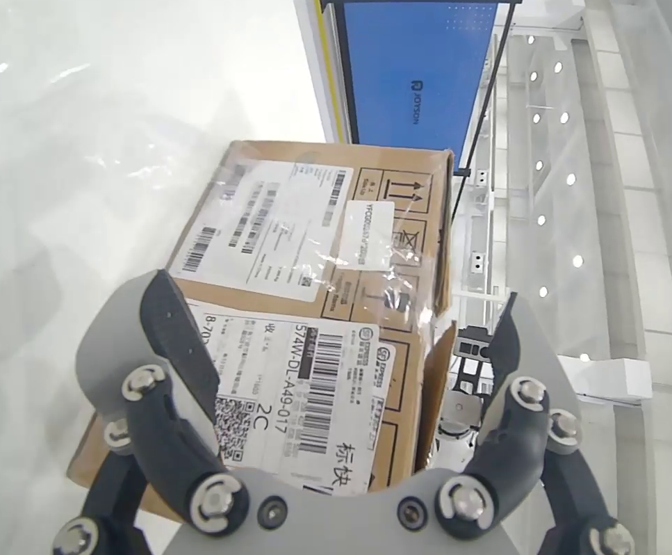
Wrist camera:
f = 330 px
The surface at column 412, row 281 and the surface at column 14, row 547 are 8.7 in apart.
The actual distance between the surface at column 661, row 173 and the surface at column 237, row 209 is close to 243.6 in.
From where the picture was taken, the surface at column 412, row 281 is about 7.1 in away.
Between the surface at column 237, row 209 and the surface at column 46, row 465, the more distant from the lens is the surface at column 237, row 209.
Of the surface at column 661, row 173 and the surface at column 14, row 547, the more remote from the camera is the surface at column 661, row 173.
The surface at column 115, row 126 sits 6.3 in from the camera.
